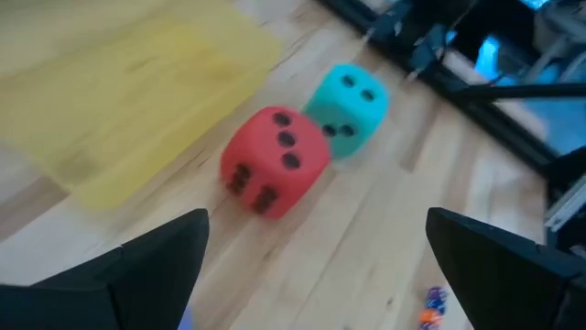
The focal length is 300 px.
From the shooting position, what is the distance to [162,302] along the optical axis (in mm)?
76

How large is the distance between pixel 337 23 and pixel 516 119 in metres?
0.39

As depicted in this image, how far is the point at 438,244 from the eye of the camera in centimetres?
10.1

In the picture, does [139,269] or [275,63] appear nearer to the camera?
[139,269]

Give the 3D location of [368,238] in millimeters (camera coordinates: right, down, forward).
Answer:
(84, 81, 337)

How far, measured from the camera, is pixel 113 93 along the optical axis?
30.9 centimetres

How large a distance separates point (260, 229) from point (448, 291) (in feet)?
0.76

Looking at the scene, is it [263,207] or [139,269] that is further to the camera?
[263,207]

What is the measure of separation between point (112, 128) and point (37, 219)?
0.330ft

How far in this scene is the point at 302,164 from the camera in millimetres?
252

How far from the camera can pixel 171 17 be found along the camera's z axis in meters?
0.39

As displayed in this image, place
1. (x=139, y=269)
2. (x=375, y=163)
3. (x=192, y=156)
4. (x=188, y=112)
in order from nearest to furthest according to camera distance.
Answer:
(x=139, y=269) < (x=192, y=156) < (x=188, y=112) < (x=375, y=163)

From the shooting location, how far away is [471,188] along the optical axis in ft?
1.46

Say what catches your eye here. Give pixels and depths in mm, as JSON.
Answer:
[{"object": "red die", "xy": [274, 160], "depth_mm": 243}, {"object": "cyan die", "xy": [346, 109], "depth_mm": 314}]

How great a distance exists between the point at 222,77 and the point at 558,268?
0.37 meters

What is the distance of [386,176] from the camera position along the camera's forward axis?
394 millimetres

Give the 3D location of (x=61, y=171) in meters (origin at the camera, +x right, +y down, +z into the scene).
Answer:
(-0.202, 0.003, 0.255)

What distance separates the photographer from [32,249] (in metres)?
0.22
